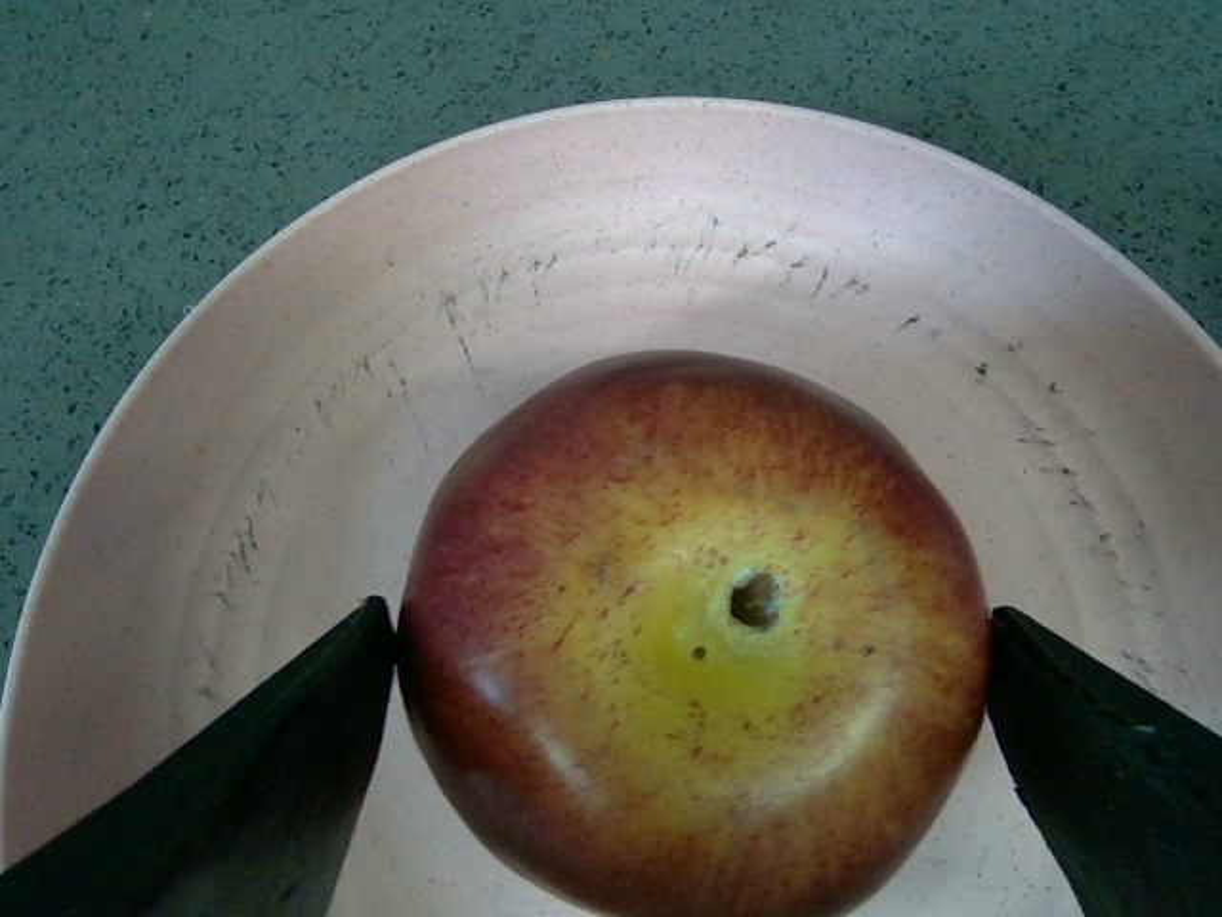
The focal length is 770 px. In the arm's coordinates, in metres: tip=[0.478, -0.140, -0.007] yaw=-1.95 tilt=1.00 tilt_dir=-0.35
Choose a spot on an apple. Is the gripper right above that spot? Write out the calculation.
Apple: pixel (692, 652)
Where the gripper would land: (676, 630)
Offset right in the picture ≈ 0.000 m
Offset up in the picture ≈ -0.009 m
Picture right, in the arm's axes = (cos(yaw), sin(yaw)) = (cos(-1.95), sin(-1.95)) = (-0.370, -0.929)
Picture up, in the arm's axes = (-sin(yaw), cos(yaw)) = (0.929, -0.370)
Move = offset right × picture right + offset up × picture up = 0.000 × (-0.370, -0.929) + (-0.009) × (0.929, -0.370) = (-0.008, 0.003) m
New position = tip + move = (0.478, -0.140) + (-0.008, 0.003) = (0.470, -0.137) m
Distance to move = √((-0.008)² + 0.003²) = 0.009 m
Lined up (within 0.02 m)? 0.009 < 0.02, so yes
